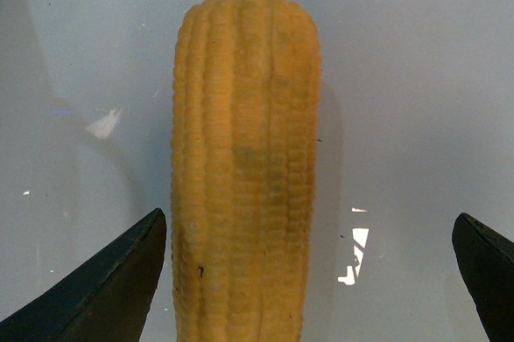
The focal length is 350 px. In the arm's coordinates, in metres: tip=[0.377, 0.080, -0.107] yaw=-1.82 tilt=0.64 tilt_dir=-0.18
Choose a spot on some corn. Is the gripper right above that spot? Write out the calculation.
Corn: at (245, 177)
Where the gripper would land: (306, 221)
Offset right in the picture ≈ -0.018 m
Offset up in the picture ≈ 0.013 m
Picture right, in the arm's axes = (cos(yaw), sin(yaw)) = (cos(-1.82), sin(-1.82)) = (-0.247, -0.969)
Picture up, in the arm's axes = (-sin(yaw), cos(yaw)) = (0.969, -0.247)
Move = offset right × picture right + offset up × picture up = -0.018 × (-0.247, -0.969) + 0.013 × (0.969, -0.247) = (0.017, 0.014) m
New position = tip + move = (0.377, 0.080) + (0.017, 0.014) = (0.394, 0.094) m
Distance to move = √(0.017² + 0.014²) = 0.022 m
Lined up (within 0.02 m)? 0.022 ≥ 0.02, so no
